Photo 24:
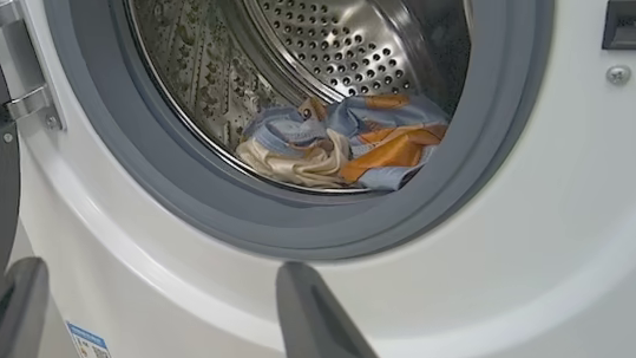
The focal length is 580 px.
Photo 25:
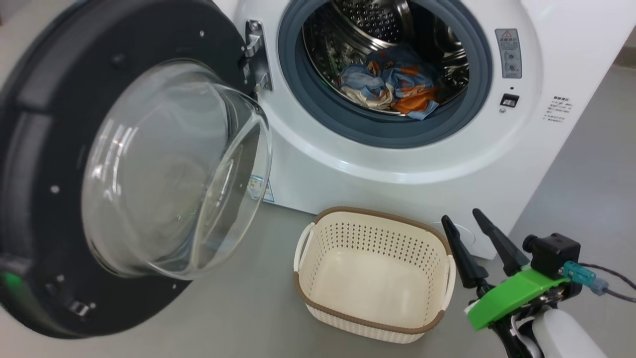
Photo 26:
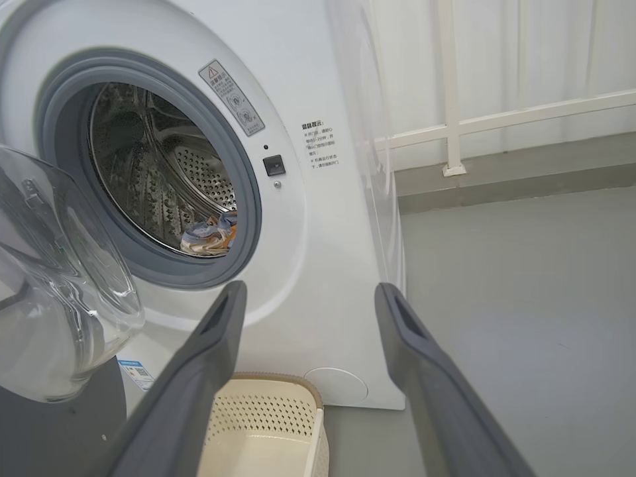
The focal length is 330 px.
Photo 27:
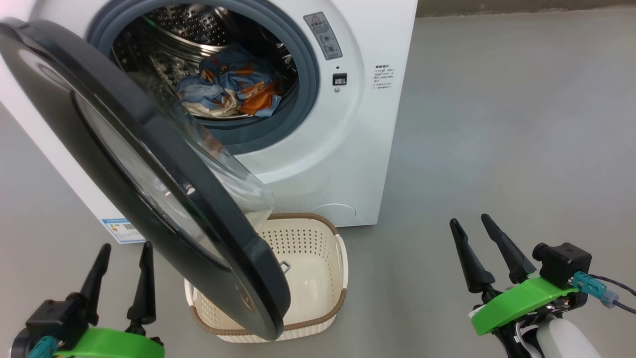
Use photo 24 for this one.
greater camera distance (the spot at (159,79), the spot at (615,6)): the spot at (159,79)
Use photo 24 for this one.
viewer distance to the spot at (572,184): 12.5 in
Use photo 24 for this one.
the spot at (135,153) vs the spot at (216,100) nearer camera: the spot at (135,153)
